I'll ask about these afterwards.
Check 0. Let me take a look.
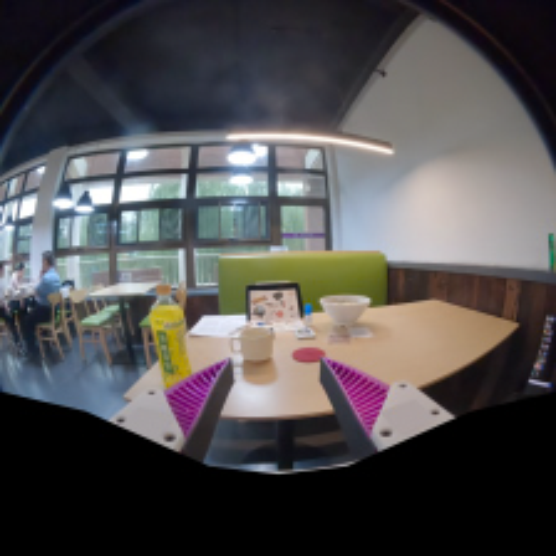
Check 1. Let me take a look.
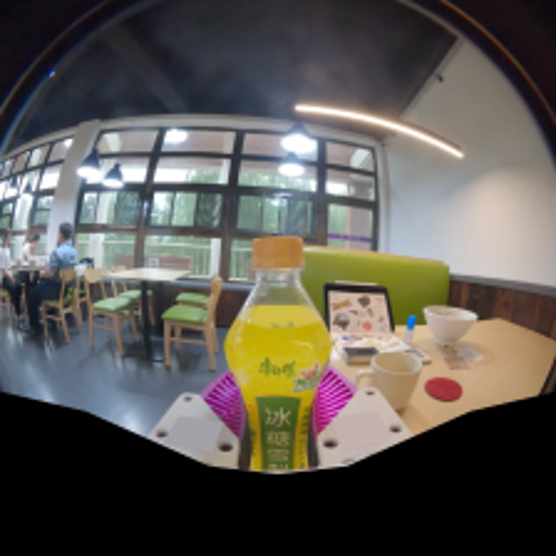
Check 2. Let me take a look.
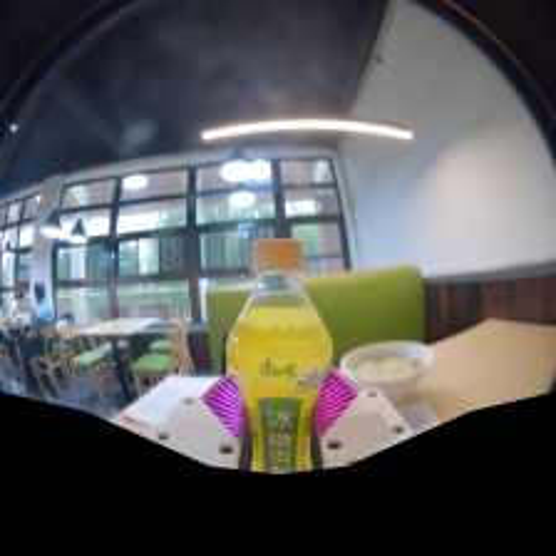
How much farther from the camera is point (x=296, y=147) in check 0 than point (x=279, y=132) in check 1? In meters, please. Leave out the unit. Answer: 0.46
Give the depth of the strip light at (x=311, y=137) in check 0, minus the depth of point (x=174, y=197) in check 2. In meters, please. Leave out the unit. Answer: -1.65
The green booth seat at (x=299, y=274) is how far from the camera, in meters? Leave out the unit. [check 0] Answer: 1.60
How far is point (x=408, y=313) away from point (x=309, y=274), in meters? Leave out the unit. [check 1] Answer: 0.75
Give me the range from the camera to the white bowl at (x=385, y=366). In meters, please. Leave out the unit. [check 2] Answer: 0.40
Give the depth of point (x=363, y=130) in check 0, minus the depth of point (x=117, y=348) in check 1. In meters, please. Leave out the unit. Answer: 0.37
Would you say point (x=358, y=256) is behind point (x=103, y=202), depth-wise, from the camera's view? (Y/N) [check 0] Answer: N
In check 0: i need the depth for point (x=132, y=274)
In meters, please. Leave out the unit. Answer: 2.89
